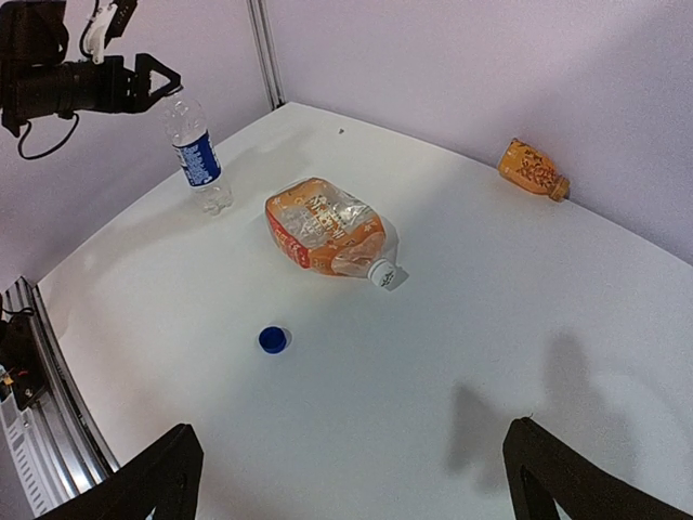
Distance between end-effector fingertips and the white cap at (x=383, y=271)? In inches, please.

13.0 in in a straight line.

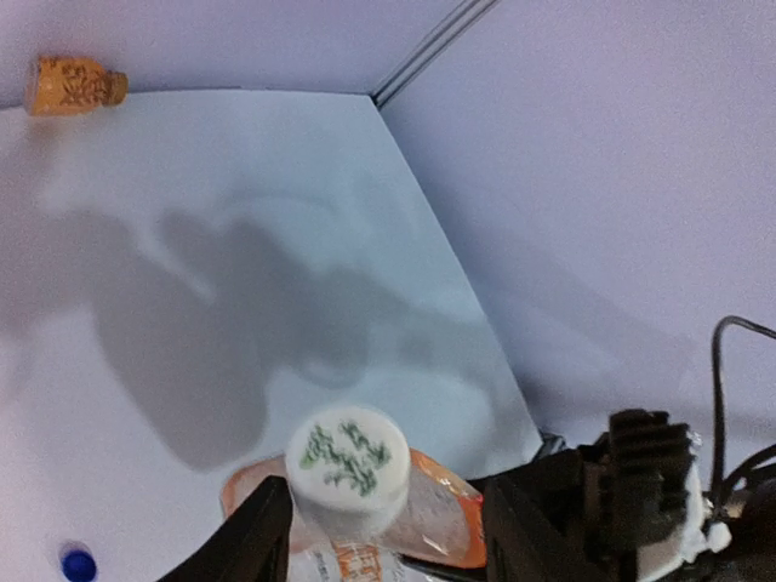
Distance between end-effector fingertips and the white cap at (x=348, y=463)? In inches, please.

0.7 in in a straight line.

